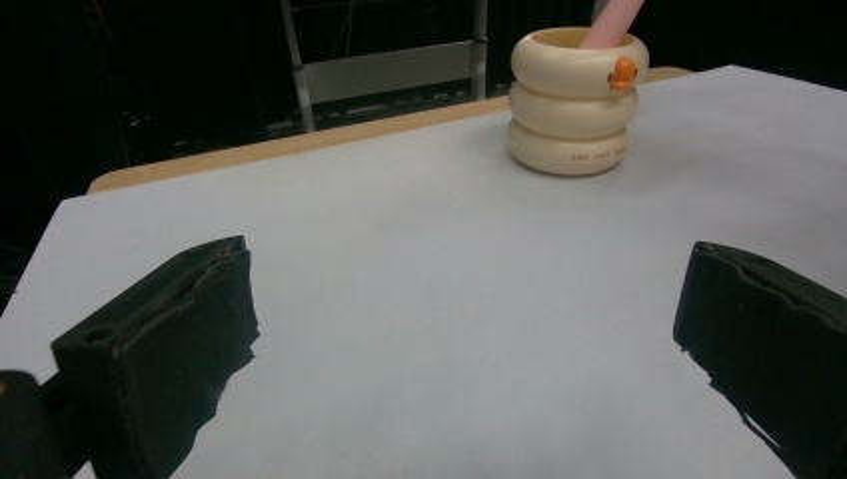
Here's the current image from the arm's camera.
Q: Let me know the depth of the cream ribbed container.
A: It's roughly 31.2cm from the lens.
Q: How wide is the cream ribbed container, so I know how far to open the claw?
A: About 9.4cm across.
